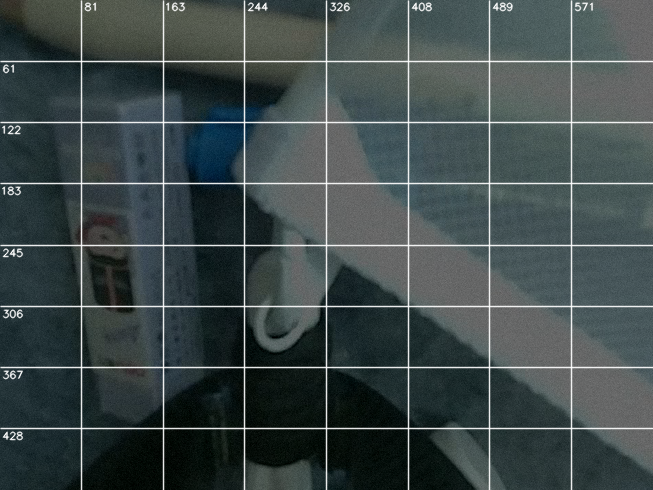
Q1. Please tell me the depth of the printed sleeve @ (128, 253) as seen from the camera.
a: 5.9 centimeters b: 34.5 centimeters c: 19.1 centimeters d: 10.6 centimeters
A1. d

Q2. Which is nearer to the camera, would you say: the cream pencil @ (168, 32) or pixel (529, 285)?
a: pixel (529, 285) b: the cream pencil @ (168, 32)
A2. b

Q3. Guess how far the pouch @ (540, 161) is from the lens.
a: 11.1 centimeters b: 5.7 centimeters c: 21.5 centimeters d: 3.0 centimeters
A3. a

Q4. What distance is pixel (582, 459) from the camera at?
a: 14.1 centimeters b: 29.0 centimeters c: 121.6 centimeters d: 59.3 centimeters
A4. a

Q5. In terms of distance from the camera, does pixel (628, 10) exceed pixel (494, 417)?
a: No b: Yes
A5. a

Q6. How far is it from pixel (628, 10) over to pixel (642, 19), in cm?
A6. 0.3 centimeters.

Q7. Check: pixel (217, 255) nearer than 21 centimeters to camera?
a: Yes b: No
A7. a

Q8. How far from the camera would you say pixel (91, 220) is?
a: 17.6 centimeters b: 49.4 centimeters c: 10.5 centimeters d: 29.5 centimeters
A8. c

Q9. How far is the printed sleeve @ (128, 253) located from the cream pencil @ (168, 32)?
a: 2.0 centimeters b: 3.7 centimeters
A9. b

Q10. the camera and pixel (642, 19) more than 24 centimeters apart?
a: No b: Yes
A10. a

